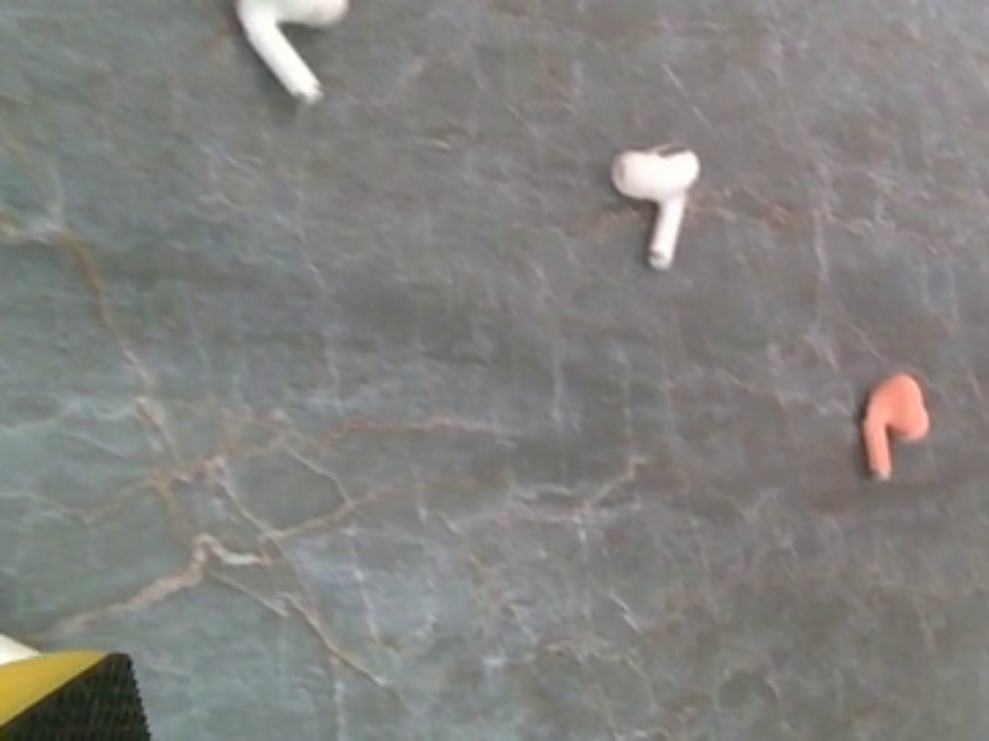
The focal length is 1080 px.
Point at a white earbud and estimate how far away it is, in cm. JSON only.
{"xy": [657, 175], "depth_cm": 28.3}
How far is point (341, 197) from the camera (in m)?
0.235
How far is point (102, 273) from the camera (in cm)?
19.9
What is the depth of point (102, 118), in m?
0.205
